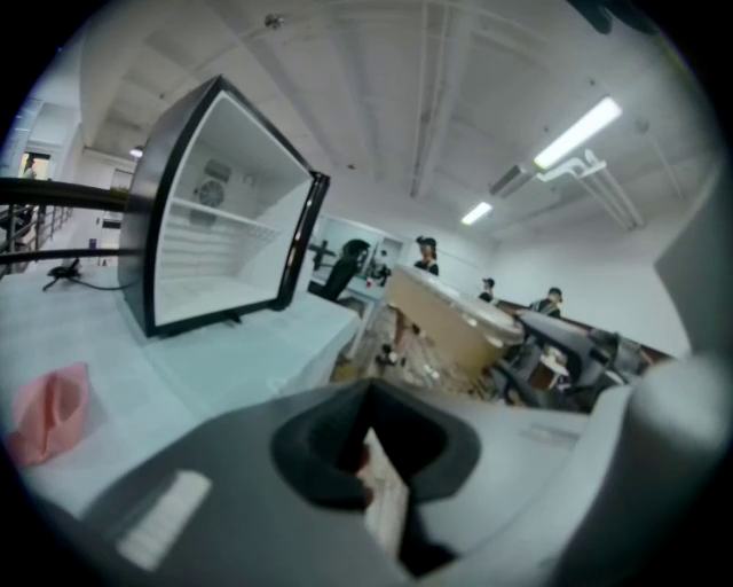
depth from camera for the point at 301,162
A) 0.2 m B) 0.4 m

B

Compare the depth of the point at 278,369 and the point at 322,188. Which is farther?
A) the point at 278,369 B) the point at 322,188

B

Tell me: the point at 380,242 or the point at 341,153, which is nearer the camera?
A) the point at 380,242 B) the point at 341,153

B

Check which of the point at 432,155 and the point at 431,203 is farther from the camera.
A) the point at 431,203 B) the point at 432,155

A

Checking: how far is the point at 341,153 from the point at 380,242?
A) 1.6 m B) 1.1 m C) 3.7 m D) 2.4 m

D

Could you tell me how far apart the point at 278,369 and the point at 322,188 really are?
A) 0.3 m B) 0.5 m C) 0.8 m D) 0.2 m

B

